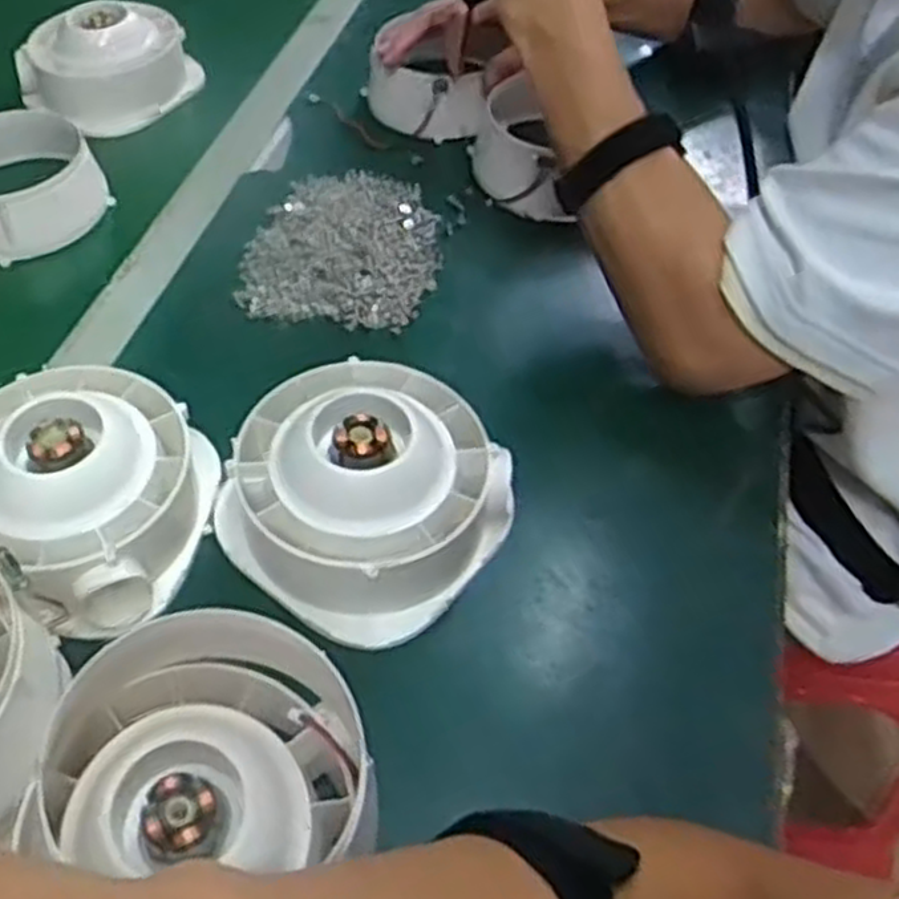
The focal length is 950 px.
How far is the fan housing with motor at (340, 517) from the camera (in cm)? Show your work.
Edge pixels: (253, 407), (467, 586)
Physical size: about 14.3 cm
Size in pixels = sqrt((467 - 253)^2 + (586 - 407)^2) = 279 px
Depth = focal length * physical size / size in pixels = 950 * 14.3 / 279 = 48.7 cm
